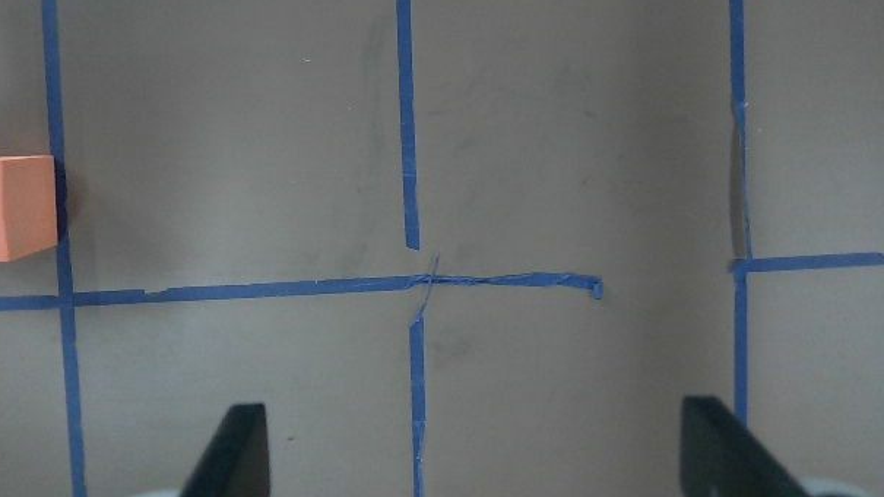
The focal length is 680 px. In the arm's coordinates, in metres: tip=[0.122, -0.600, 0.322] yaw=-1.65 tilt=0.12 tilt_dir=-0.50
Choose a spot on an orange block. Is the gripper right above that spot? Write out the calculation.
Orange block: pixel (2, 198)
Where the gripper would land: (418, 256)
Gap right in the picture ≈ -0.254 m
Gap up in the picture ≈ 0.049 m
Picture right, in the arm's axes = (cos(yaw), sin(yaw)) = (cos(-1.65), sin(-1.65)) = (-0.079, -0.997)
Picture up, in the arm's axes = (-sin(yaw), cos(yaw)) = (0.997, -0.079)
Move = gap right × picture right + gap up × picture up = -0.254 × (-0.079, -0.997) + 0.049 × (0.997, -0.079) = (0.069, 0.249) m
Target = tip + move = (0.122, -0.600) + (0.069, 0.249) = (0.191, -0.351) m
Length of the move = √(0.069² + 0.249²) = 0.258 m
Lined up (within 0.02 m)? 0.258 ≥ 0.02, so no
